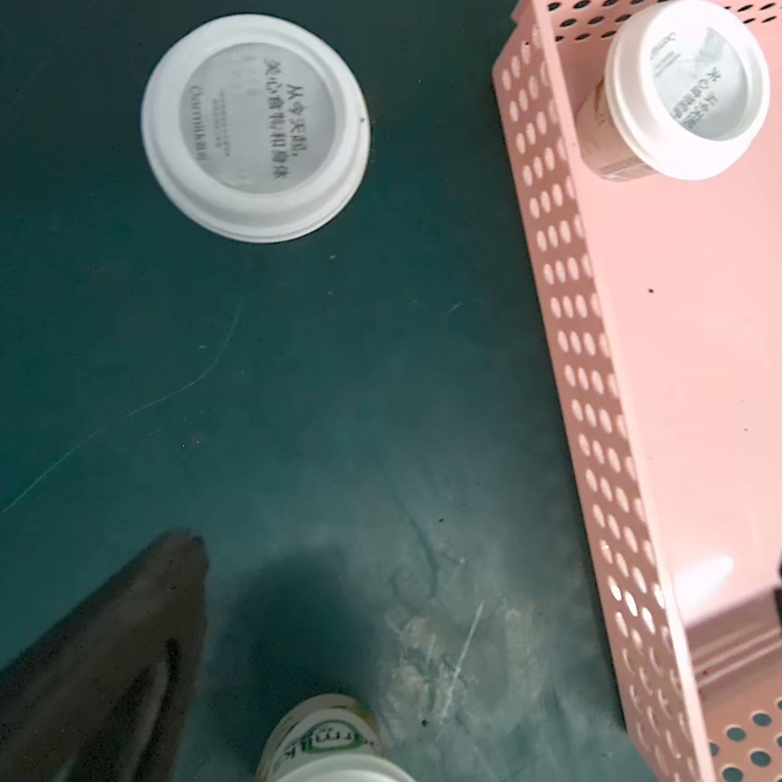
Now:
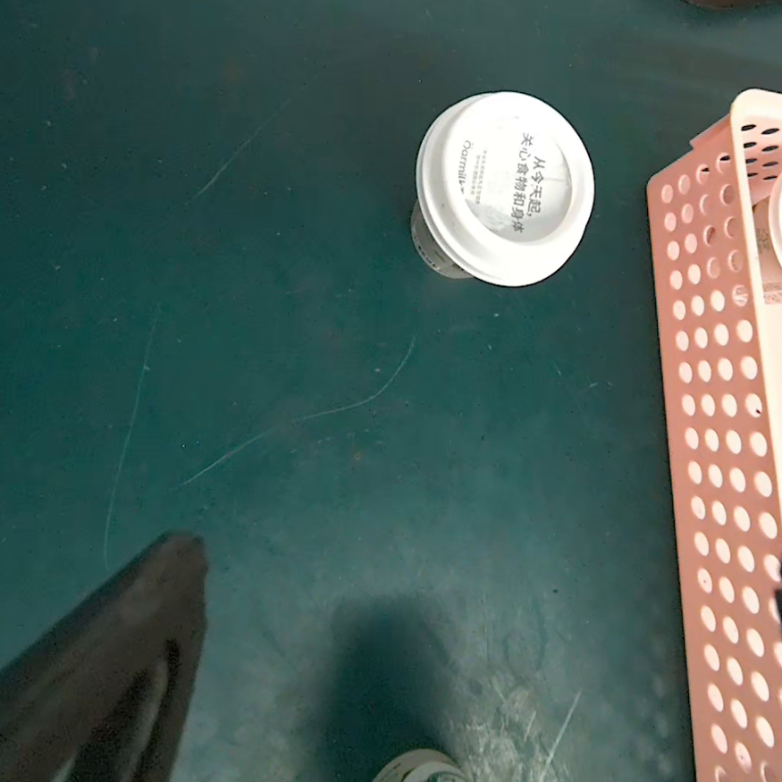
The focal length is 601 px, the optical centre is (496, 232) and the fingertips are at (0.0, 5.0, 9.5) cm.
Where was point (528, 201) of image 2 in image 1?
[289, 139]
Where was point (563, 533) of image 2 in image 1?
[441, 461]
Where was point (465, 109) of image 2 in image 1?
[180, 51]
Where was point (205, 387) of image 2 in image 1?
[5, 410]
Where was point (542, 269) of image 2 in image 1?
[318, 214]
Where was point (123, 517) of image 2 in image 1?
out of view
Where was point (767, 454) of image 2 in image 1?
[608, 355]
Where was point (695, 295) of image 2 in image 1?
[542, 190]
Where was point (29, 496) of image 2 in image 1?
out of view
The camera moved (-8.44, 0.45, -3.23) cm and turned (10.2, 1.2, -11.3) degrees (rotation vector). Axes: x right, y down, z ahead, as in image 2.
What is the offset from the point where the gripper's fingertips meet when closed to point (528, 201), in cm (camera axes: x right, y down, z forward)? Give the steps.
In image 1: (289, 139)
Lens distortion: small
With the camera's turn undone = (289, 139) rotated by (-10.2, -1.2, 11.3) degrees = (290, 206)
Parallax in x = 290 − 528 = -238 px
Pixels from centre = 290 − 496 = -206 px
Depth = (focal length × move right − pixels from centre × move ahead) ÷ parallax = (601 × (-8.44) − (-206) × (-3.23)) ÷ (-238) = (-5072.44 − 665.38) ÷ (-238) = -5737.82 ÷ (-238) = 24.1 cm
Right of the camera = (x − centre x) × depth ÷ focal length = (528 − 496) × 24.1 ÷ 601 = 1.3 cm
Down from the camera = (y − centre y) × depth ÷ focal length = (201 − 232) × 24.1 ÷ 601 = -1.2 cm
From the fingertips = (right, down, depth) − fingertips = (1.3, -1.2, 24.1) − (0.0, 5.0, 9.5) = (1.3, -6.2, 14.6) cm
Between the fingers? no
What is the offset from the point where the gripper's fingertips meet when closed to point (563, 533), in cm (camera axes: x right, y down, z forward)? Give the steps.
In image 1: (441, 461)
Lens distortion: small
With the camera's turn undone = (441, 461) rotated by (-10.2, -1.2, 11.3) degrees = (364, 576)
Parallax in x = 364 − 563 = -199 px
Pixels from centre = 364 − 496 = -132 px
Depth = (focal length × move right − pixels from centre × move ahead) ÷ parallax = (601 × (-8.44) − (-132) × (-3.23)) ÷ (-199) = (-5072.44 − 426.36) ÷ (-199) = -5498.8 ÷ (-199) = 27.6 cm
Right of the camera ≈ 3.1 cm
Down from the camera ≈ 12.9 cm
From the fingertips = (right, down, depth) − fingertips = (3.1, 12.9, 27.6) − (0.0, 5.0, 9.5) = (3.1, 7.9, 18.1) cm
Between the fingers? no
